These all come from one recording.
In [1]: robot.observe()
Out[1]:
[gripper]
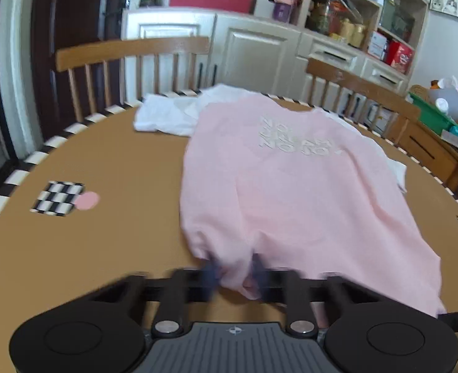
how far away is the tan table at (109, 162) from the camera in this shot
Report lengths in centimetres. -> ~24.7 centimetres
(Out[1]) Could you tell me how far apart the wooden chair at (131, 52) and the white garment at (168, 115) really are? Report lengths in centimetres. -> ~40.5 centimetres
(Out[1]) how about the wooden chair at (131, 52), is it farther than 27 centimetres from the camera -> yes
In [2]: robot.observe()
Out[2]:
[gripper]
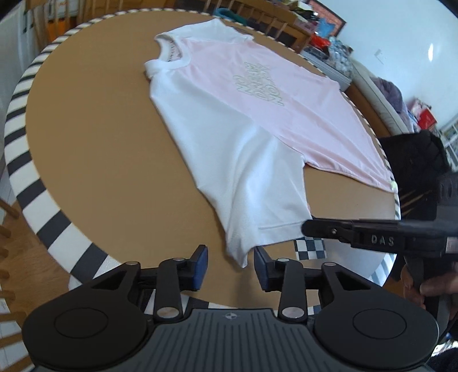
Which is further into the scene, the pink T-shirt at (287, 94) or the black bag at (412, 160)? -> the black bag
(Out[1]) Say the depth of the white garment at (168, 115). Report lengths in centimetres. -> ~33.2 centimetres
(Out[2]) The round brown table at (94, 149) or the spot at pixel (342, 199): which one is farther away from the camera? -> the spot at pixel (342, 199)
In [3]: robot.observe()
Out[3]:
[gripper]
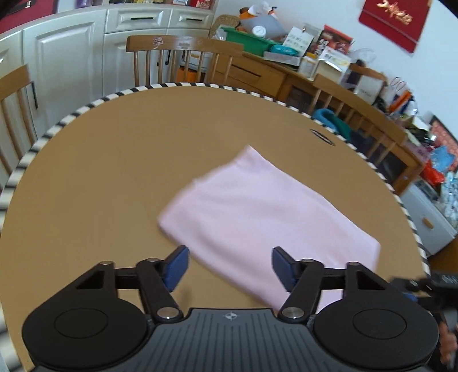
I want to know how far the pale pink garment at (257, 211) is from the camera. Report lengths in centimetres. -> ~28.3 centimetres
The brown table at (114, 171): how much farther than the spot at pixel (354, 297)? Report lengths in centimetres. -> ~20.3 centimetres
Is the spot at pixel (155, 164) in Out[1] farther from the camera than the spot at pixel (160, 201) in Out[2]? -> yes
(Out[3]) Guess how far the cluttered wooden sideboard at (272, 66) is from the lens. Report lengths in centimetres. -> ~81.1 centimetres
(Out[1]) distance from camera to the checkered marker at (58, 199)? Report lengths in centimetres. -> ~18.6 centimetres
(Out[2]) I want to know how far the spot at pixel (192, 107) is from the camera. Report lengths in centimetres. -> ~22.5 centimetres
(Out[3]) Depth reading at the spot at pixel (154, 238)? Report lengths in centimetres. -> ~22.1 centimetres
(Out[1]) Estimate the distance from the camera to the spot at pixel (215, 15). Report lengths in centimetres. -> ~83.3 centimetres
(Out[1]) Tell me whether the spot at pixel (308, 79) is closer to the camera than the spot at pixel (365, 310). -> no
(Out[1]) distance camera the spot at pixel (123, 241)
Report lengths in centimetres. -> ~17.3 centimetres
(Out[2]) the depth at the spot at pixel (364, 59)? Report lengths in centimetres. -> ~128.7 centimetres
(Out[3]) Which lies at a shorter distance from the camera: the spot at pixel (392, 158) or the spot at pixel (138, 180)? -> the spot at pixel (138, 180)
